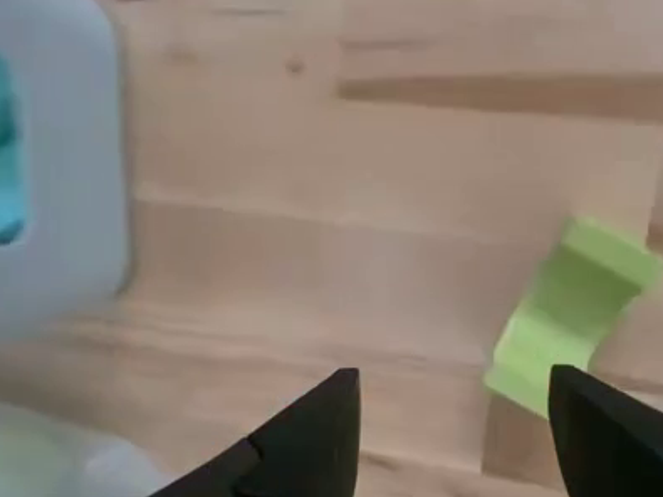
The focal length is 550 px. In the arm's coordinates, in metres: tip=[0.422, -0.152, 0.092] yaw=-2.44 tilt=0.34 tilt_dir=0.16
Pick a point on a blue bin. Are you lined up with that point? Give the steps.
Blue bin: at (62, 192)
Going straight down, the gripper lands at: (513, 306)
Offset right in the picture ≈ -0.150 m
Offset up in the picture ≈ 0.039 m
Picture right, in the arm's axes = (cos(yaw), sin(yaw)) = (cos(-2.44), sin(-2.44)) = (-0.764, -0.645)
Picture up, in the arm's axes = (-sin(yaw), cos(yaw)) = (0.645, -0.764)
Move = offset right × picture right + offset up × picture up = -0.150 × (-0.764, -0.645) + 0.039 × (0.645, -0.764) = (0.140, 0.067) m
New position = tip + move = (0.422, -0.152) + (0.140, 0.067) = (0.562, -0.085) m
Distance to move = √(0.140² + 0.067²) = 0.155 m
Lined up (within 0.02 m)? 0.155 ≥ 0.02, so no
